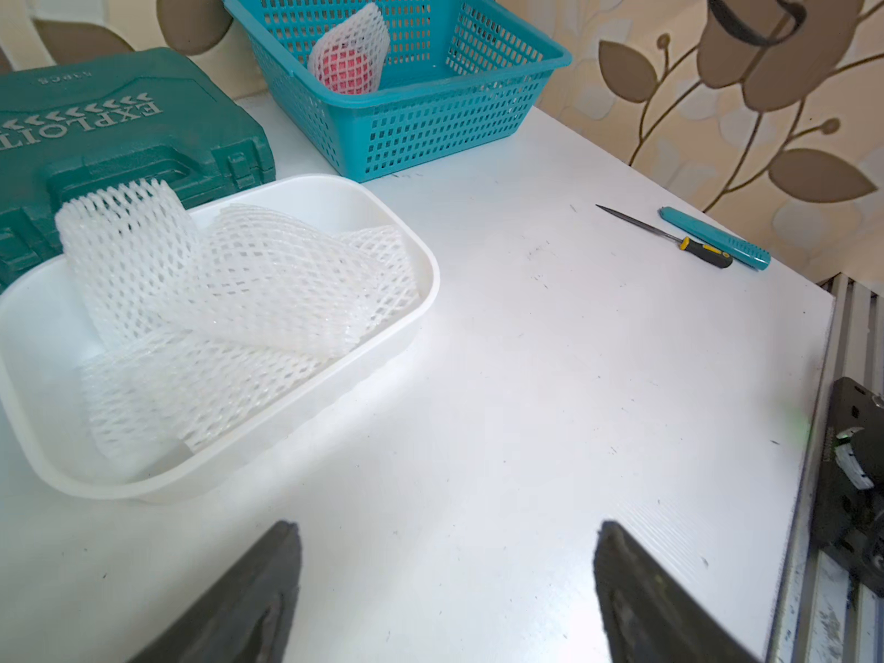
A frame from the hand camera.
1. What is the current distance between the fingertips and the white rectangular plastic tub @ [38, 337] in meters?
0.279
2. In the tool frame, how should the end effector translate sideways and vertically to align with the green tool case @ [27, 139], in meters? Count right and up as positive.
[-0.324, 0.081]
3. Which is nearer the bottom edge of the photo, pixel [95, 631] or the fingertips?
pixel [95, 631]
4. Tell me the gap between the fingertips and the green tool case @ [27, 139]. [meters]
0.420
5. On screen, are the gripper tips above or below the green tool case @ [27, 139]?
below
